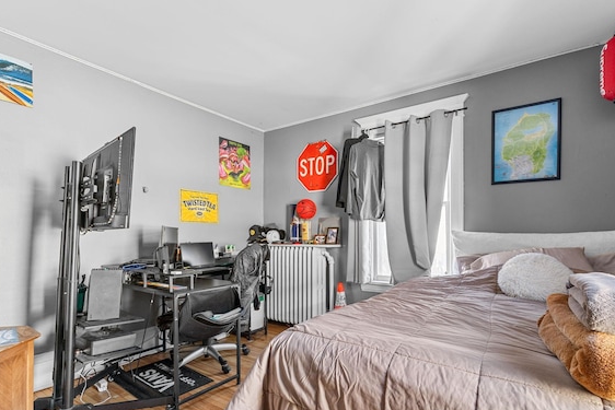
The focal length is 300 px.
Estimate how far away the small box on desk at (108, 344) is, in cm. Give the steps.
Endpoints: (84, 343), (136, 339)
True span ~ 33.6 cm
Apparent span = sqrt((136 - 84)**2 + (343 - 339)**2) = 52 px
Depth = focal length * true span / apparent span = 300 * 33.6 / 52 = 193.8 cm
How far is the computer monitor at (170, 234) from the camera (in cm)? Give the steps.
Endpoints: (163, 225), (163, 245)
True span ~ 17.7 cm
Apparent span = 245 - 225 = 20 px
Depth = focal length * true span / apparent span = 300 * 17.7 / 20 = 265.5 cm
